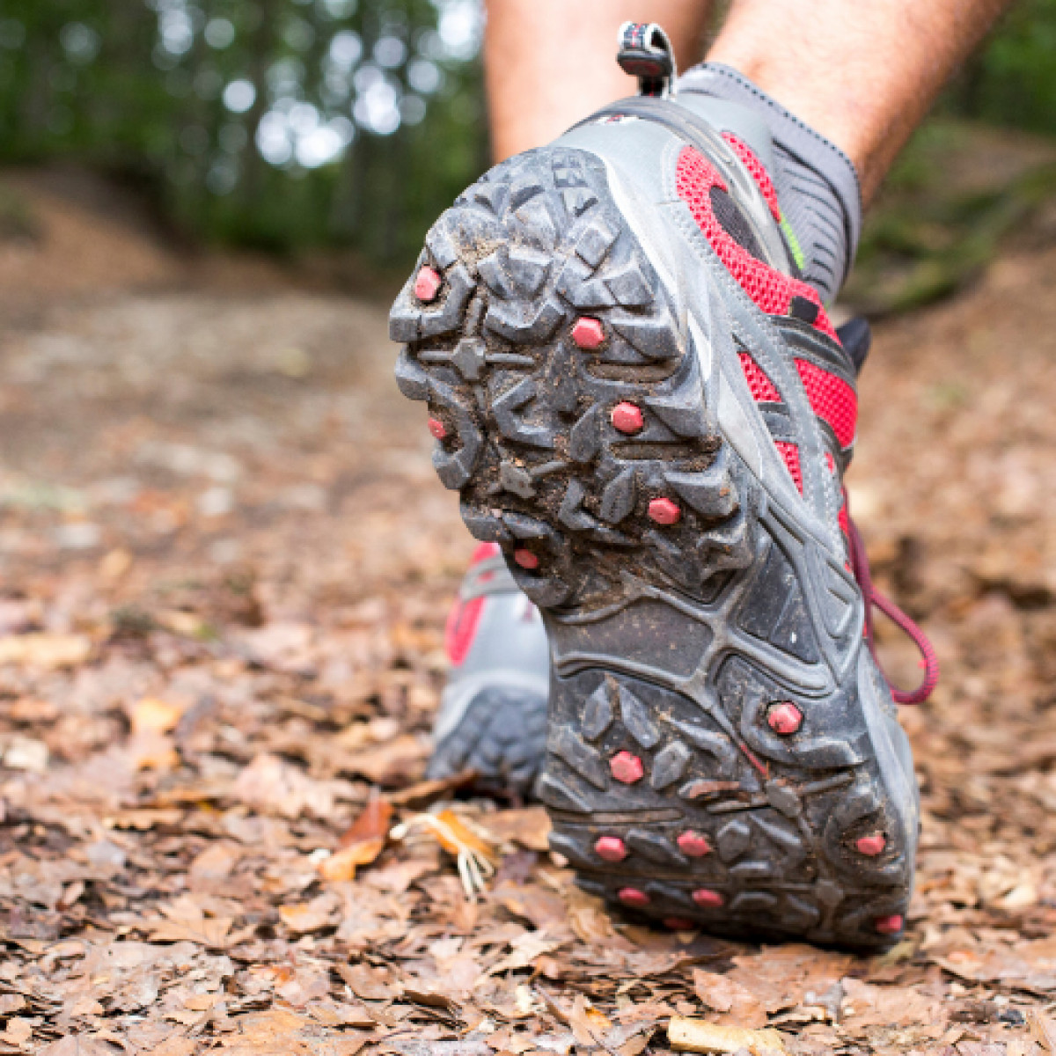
The hiking shoe at 670,517 has a width of 10.1 cm.
The range from the camera to the shoelace at 896,618 is 55.0 cm.
From the shoelace at 896,618 to the hiking shoe at 670,517 it is 13.2 cm.
The red mesh panel at 736,254 lies at roughly 47.4 cm from the camera.
The hiking shoe at 670,517 lies at roughly 45.6 cm from the camera.
